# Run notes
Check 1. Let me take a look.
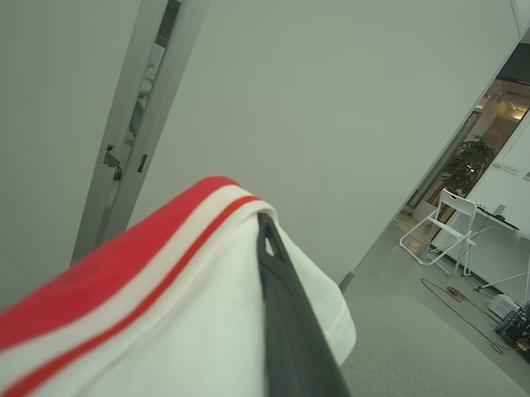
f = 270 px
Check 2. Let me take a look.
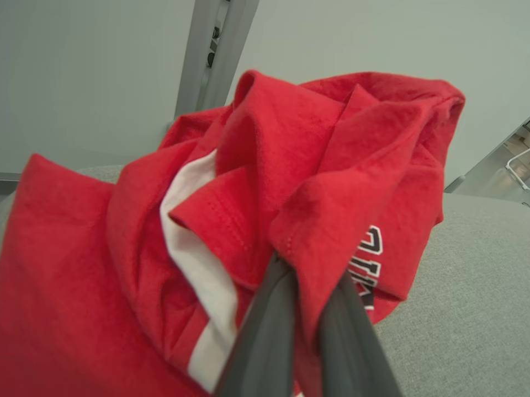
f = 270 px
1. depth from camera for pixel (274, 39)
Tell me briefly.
Roughly 17.2 inches.
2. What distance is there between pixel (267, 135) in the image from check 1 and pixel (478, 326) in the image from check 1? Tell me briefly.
Close to 100.1 inches.
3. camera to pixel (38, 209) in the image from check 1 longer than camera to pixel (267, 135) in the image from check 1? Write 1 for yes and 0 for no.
0
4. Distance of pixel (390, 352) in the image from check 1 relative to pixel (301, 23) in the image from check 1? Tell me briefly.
Looks like 25.3 inches.
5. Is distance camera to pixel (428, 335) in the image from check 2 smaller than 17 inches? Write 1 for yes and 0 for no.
1
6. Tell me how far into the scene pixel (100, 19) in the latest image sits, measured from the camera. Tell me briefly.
14.4 inches, roughly.
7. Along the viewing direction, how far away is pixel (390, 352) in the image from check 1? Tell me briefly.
Looks like 20.9 inches.
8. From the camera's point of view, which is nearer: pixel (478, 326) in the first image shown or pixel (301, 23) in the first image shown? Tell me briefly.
Closer: pixel (301, 23) in the first image shown
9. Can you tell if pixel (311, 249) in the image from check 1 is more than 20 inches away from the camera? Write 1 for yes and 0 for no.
1
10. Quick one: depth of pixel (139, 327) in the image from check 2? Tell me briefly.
Roughly 4.4 inches.
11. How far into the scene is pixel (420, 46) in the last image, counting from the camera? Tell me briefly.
Depth: 19.7 inches.
